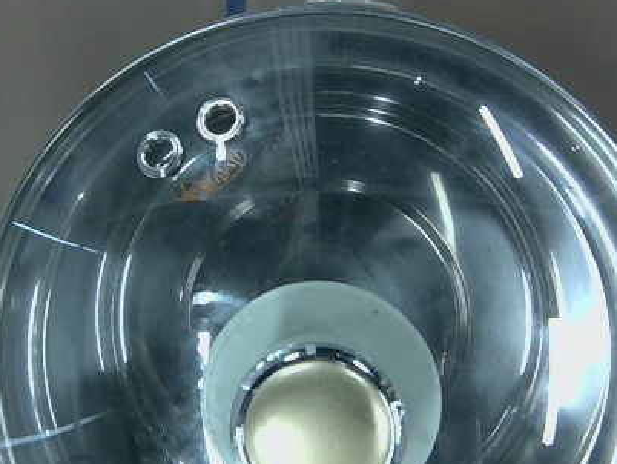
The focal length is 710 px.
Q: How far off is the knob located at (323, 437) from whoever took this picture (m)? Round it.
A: ~0.18 m
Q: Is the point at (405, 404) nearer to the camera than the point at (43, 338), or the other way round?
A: the point at (405, 404)
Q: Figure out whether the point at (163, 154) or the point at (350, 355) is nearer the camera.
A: the point at (350, 355)
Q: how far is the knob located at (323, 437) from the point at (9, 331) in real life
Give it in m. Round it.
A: ~0.13 m
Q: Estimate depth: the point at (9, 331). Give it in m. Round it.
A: ~0.25 m
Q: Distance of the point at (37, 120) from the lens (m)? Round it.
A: ~0.38 m
